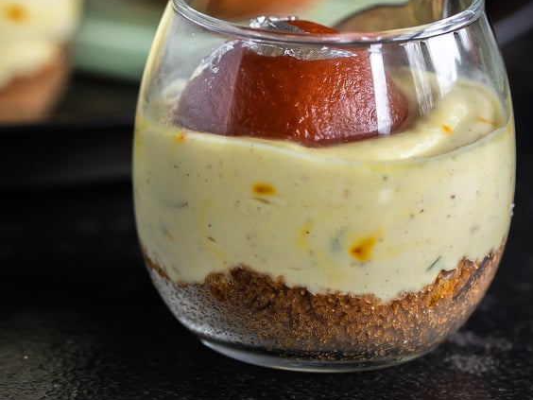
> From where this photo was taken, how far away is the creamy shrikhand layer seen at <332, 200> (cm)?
About 32.1 cm
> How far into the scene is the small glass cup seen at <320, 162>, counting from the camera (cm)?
About 31.9 cm
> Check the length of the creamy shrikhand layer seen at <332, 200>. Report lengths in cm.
About 6.2 cm
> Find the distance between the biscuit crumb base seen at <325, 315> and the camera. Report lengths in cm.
About 32.9 cm
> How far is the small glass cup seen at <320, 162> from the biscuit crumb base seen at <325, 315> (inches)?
About 1.1 in
